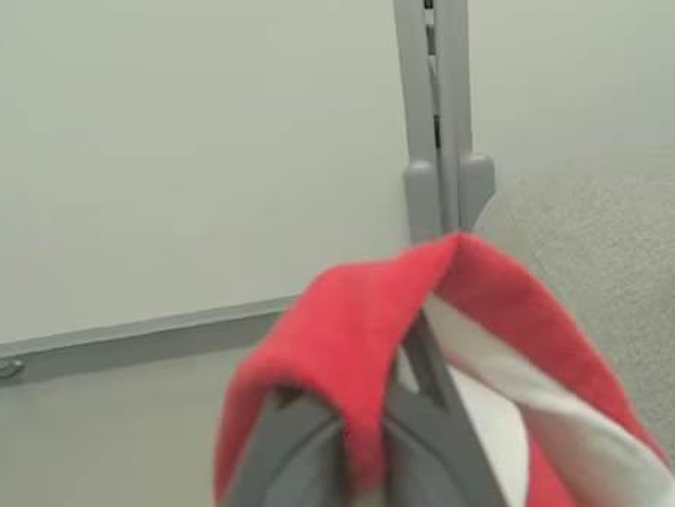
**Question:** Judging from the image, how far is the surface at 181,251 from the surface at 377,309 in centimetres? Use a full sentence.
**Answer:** distance from the surface at 181,251 to the surface at 377,309 is roughly 82.1 centimeters

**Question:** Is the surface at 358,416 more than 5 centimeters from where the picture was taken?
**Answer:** Yes

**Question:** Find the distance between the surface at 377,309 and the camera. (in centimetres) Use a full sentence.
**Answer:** In camera coordinates, the surface at 377,309 has a depth of 9.2 centimeters.

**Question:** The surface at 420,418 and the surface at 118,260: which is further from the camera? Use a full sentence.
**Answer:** Checking the surface at 420,418 against the surface at 118,260, the farther from the camera turns out to be the surface at 118,260.

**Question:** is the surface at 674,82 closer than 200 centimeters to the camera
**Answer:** Yes

